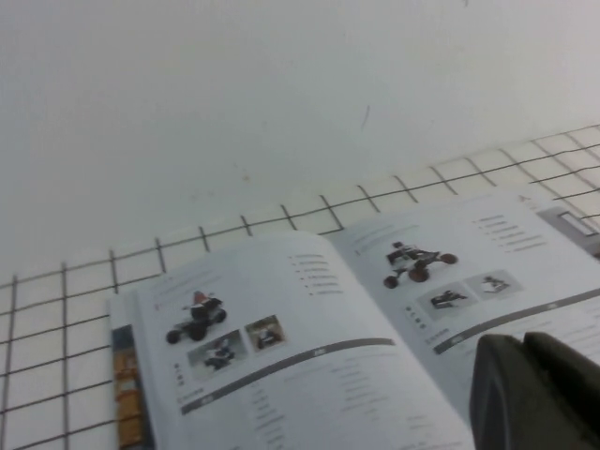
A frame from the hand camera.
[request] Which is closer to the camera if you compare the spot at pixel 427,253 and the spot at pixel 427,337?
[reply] the spot at pixel 427,337
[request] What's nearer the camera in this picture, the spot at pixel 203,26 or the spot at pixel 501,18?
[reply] the spot at pixel 203,26
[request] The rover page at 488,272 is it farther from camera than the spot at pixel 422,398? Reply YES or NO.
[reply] YES
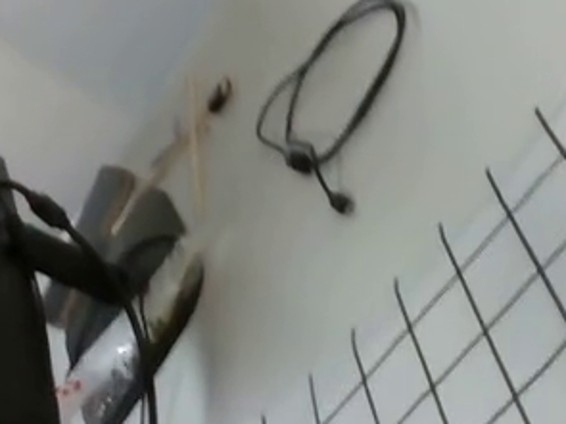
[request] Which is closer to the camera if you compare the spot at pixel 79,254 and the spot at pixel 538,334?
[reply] the spot at pixel 538,334
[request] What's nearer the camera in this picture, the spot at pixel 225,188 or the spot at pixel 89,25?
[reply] the spot at pixel 225,188
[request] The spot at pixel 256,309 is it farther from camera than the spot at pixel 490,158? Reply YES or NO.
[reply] YES
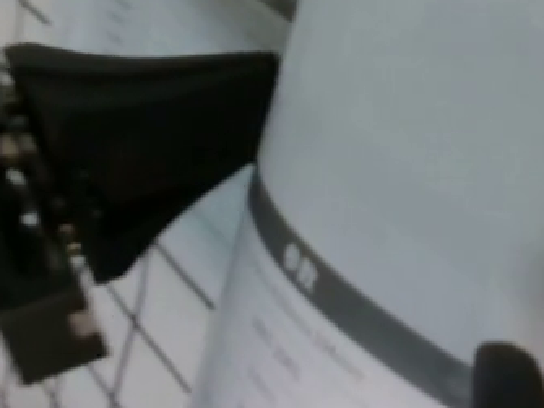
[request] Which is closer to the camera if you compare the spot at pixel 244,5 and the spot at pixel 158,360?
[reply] the spot at pixel 244,5
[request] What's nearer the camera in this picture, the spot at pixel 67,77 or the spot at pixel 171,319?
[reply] the spot at pixel 67,77
